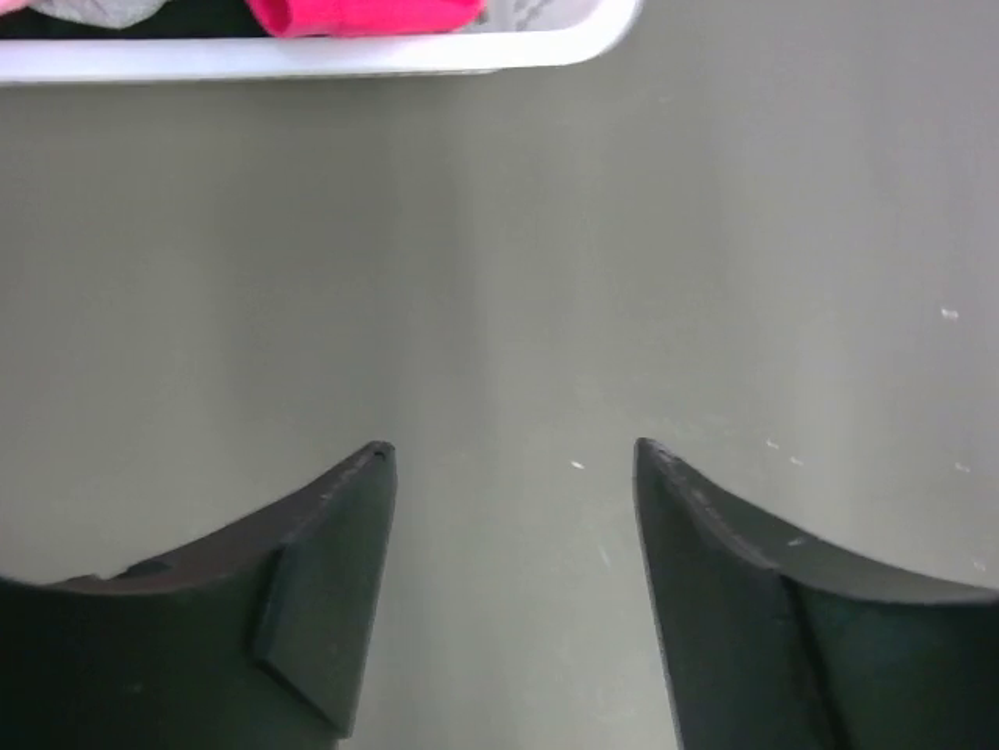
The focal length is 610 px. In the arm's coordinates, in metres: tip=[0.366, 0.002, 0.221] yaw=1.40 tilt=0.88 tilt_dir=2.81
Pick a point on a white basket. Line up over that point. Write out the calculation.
White basket: at (53, 61)
Spot straight below the gripper: (450, 407)
Error right in the picture ≈ -0.145 m
Error up in the picture ≈ 0.128 m
Picture right, in the arm's axes = (cos(yaw), sin(yaw)) = (cos(1.40), sin(1.40)) = (0.170, 0.985)
Picture up, in the arm's axes = (-sin(yaw), cos(yaw)) = (-0.985, 0.170)
Move = error right * picture right + error up * picture up = -0.145 * (0.170, 0.985) + 0.128 * (-0.985, 0.170) = (-0.151, -0.121) m
New position = tip + move = (0.366, 0.002) + (-0.151, -0.121) = (0.215, -0.119) m
Distance to move = sqrt((-0.151)^2 + (-0.121)^2) = 0.193 m
Lined up before moving (within 0.02 m)? 0.193 >= 0.02, so no
